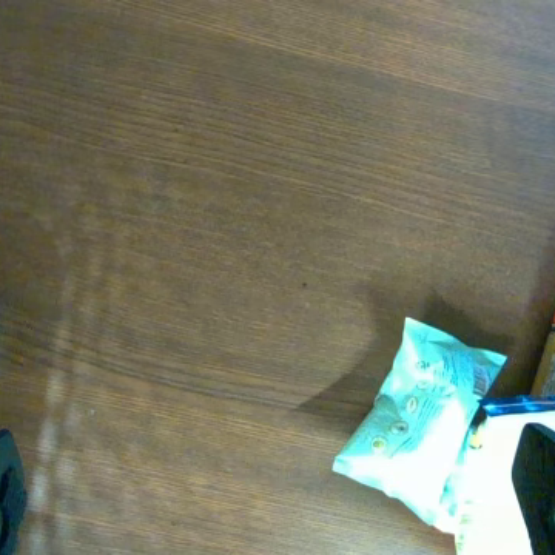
[request] The teal packet located at (417, 417) is on the left or the right of the end effector? Reply in plain English.
[reply] From what I can see, right.
[request] So how far away from us is the teal packet located at (417, 417) in this picture? Round it. Reply in plain English.
[reply] Approximately 13 inches.
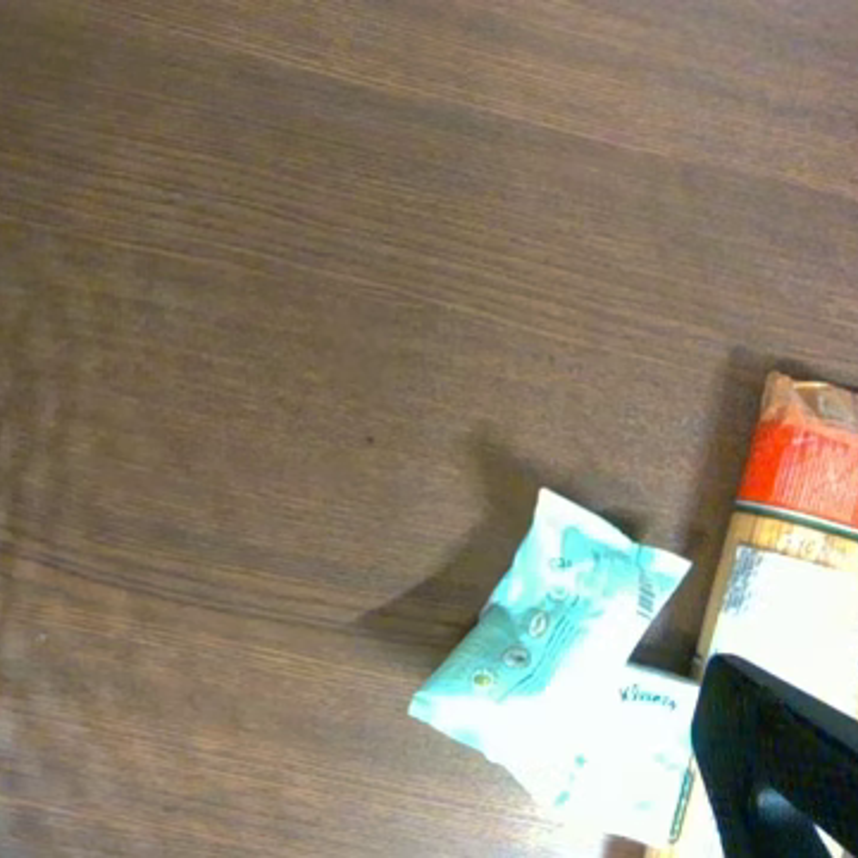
[request] The pasta package located at (828, 549) is on the left or the right of the end effector? Reply in plain English.
[reply] From what I can see, right.
[request] So how far away from us is the pasta package located at (828, 549) in this picture? Round it. Reply in plain English.
[reply] Approximately 14 inches.
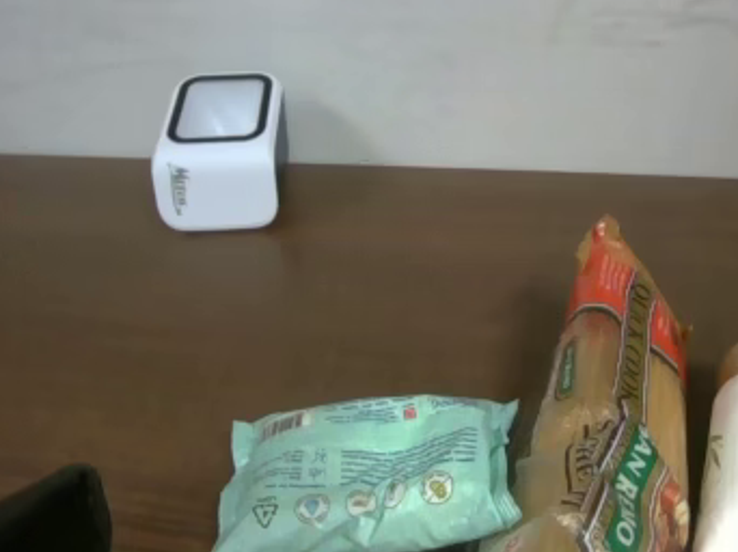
[request] The pasta bag located at (594, 490) is on the left or the right of the end effector? Reply in plain English.
[reply] From what I can see, right.
[request] So how far away from us is the pasta bag located at (594, 490) in this picture? Round it. Reply in plain English.
[reply] Approximately 9 inches.
